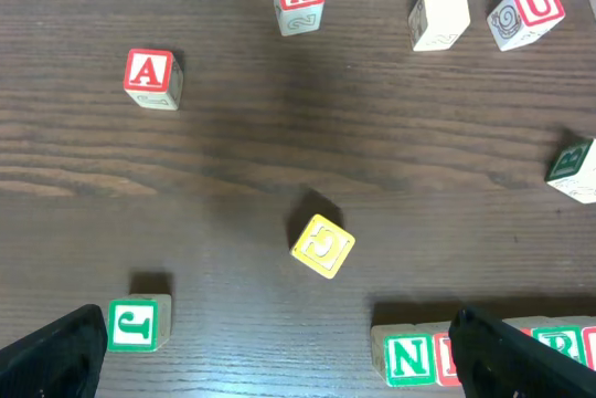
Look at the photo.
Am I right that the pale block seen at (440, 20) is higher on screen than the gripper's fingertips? yes
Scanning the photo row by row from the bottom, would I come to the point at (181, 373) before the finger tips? yes
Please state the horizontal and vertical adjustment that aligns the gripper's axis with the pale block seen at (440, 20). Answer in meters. 0.115 meters right and 0.075 meters up
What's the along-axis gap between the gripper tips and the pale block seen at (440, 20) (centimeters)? around 20.3 centimeters
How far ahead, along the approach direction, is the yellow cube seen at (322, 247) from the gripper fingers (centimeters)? around 11.6 centimeters
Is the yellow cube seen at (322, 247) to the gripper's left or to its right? right
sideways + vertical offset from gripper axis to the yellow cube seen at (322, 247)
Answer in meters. 0.030 meters right and 0.052 meters down
